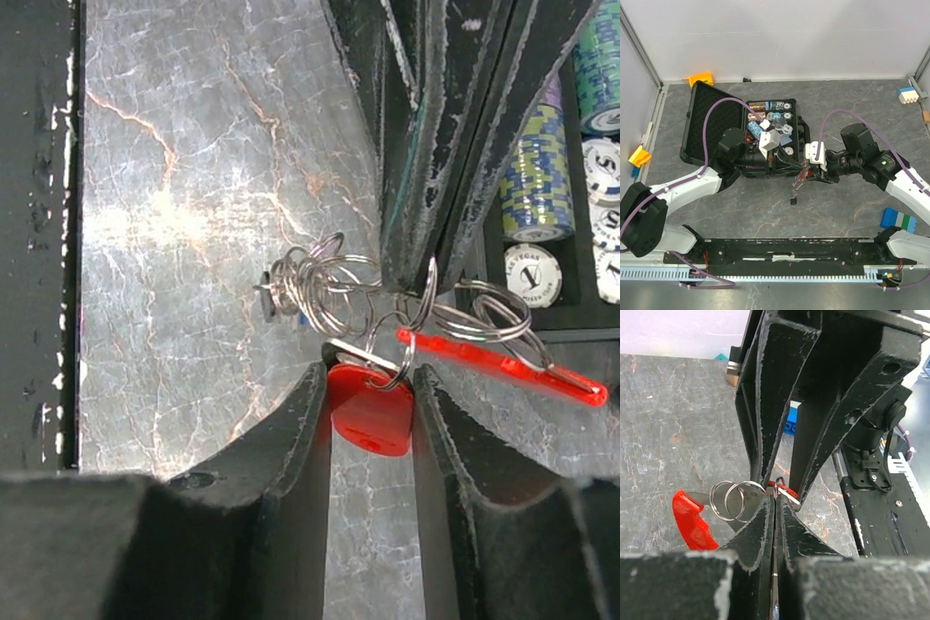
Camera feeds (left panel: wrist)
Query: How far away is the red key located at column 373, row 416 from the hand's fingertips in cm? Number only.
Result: 1.6
